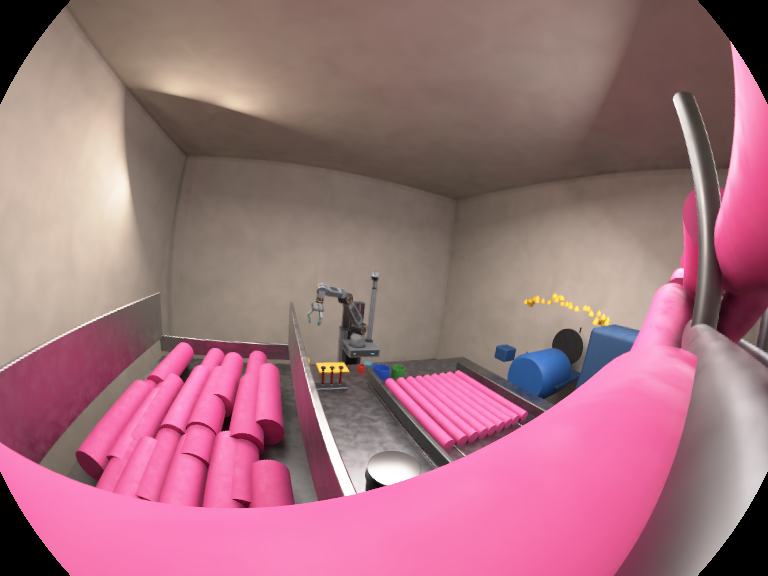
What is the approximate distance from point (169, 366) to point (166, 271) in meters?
2.494

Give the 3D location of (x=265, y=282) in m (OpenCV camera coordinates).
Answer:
(-1.683, -0.078, 3.382)

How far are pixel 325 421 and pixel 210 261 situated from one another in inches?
136.79

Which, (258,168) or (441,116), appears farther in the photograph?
(258,168)

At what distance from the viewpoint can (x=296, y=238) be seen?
3.472 metres

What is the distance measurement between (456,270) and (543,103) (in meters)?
3.267

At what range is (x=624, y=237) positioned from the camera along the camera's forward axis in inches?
68.22

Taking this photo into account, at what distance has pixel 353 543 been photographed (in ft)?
0.072

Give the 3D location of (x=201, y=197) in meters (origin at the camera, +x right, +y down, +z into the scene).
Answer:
(-2.577, -1.278, 2.828)

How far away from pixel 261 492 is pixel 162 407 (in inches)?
27.86

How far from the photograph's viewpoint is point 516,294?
10.225 ft

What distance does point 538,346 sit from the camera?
270.8cm

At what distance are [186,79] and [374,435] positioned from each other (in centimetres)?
281.0

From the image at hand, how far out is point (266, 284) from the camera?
11.126 feet

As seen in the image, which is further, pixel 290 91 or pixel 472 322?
pixel 472 322

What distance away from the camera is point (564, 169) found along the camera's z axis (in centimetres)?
213.8

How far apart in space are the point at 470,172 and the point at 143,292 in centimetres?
430.4

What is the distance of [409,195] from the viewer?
4.052 m

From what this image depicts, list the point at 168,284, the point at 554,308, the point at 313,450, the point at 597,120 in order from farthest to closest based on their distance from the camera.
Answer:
the point at 168,284 > the point at 554,308 > the point at 597,120 > the point at 313,450

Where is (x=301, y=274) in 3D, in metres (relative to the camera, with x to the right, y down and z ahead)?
(-1.191, -0.195, 3.572)

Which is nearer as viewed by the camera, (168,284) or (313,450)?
(313,450)

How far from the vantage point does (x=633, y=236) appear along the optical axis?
1634 mm

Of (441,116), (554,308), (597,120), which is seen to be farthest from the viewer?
(554,308)
